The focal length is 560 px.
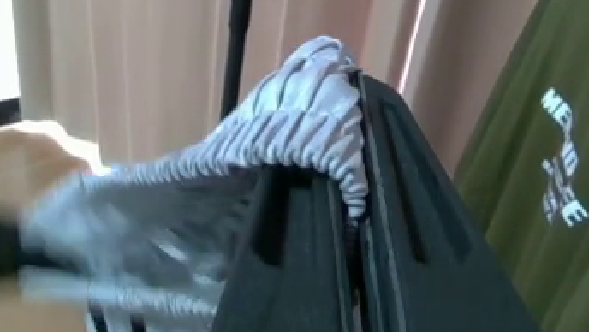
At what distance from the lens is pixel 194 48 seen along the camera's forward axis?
3.148 ft

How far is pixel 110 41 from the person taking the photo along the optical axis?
1.09 meters

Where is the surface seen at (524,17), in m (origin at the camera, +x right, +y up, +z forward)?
(0.246, 0.158, 0.578)

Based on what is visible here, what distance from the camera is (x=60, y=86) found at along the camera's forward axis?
1291 mm

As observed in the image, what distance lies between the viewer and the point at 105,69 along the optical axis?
1.15 m

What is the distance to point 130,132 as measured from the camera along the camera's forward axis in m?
1.16

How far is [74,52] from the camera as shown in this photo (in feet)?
3.87

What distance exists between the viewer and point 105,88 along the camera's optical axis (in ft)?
3.86

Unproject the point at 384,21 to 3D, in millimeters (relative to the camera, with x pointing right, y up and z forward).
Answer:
(113, 181, 682)

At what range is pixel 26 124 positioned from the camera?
1.51 metres

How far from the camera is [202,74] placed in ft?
3.23

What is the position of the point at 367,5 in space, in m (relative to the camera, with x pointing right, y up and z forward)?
(0.091, 0.199, 0.677)

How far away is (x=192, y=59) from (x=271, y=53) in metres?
0.17
